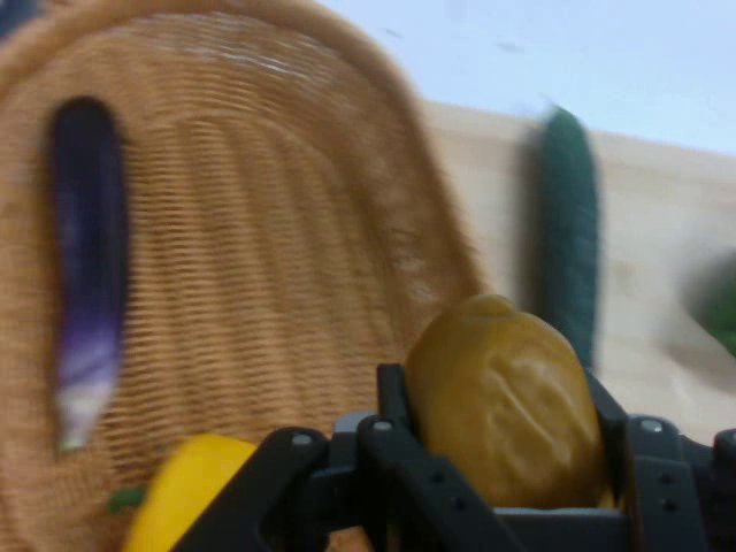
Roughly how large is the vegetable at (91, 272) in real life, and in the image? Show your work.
Real size ~ 18.1 cm
Endpoints: (87, 98), (95, 424)
Size in the image = sqrt((95 - 87)**2 + (424 - 98)**2) = 326 px
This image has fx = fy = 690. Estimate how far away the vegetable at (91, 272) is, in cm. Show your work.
Distance from the camera = focal length * real size / size in the image = 690 * 18.1 / 326 = 38.3 cm
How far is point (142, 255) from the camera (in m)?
0.402
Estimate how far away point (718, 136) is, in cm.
46.9
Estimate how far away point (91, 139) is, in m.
0.386
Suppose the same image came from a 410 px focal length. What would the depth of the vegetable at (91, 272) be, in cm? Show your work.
Distance from the camera = focal length * real size / size in the image = 410 * 18.1 / 326 = 22.8 cm
